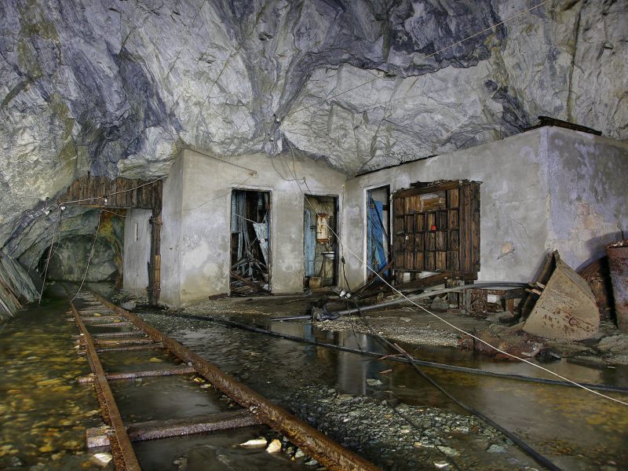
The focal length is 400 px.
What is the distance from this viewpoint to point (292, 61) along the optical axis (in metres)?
8.35

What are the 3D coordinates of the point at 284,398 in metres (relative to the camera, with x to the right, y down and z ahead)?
(-0.26, 1.43, 3.48)

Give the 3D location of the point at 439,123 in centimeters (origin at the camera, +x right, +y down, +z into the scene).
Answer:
(275, -245, 871)

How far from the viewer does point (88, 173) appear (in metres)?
9.95

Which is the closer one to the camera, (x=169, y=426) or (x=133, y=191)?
(x=169, y=426)

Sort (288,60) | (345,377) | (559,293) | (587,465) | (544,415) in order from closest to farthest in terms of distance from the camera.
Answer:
(587,465) → (544,415) → (345,377) → (559,293) → (288,60)

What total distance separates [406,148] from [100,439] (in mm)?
8694

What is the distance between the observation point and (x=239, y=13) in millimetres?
7430

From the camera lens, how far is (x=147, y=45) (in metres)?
7.76

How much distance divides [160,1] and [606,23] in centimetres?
755

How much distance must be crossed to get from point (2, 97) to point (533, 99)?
9.20 meters

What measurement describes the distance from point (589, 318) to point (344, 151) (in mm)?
6866

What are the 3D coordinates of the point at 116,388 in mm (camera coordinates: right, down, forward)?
(-1822, 1416, 3666)

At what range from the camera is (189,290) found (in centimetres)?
947

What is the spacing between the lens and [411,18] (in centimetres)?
721

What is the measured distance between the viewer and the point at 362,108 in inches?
365

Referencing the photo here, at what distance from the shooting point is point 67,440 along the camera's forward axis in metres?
2.61

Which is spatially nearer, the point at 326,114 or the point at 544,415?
the point at 544,415

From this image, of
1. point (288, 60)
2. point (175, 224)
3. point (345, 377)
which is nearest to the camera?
point (345, 377)

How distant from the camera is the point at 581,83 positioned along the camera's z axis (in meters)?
7.15

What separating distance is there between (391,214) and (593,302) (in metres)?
5.05

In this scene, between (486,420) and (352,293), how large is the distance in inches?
284
